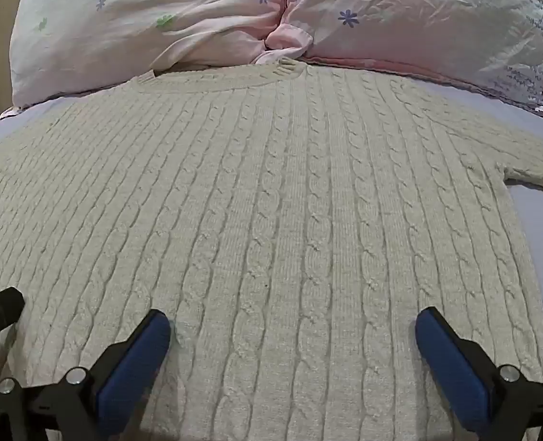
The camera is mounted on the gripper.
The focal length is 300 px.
Which has more distance from the camera: the point at (178, 436) or the point at (280, 53)?
Answer:
the point at (280, 53)
i need the depth for the point at (539, 316)
Use millimeters.
Answer:
95mm
Is distance camera to the point at (329, 47) smaller than 420mm?
Answer:
yes
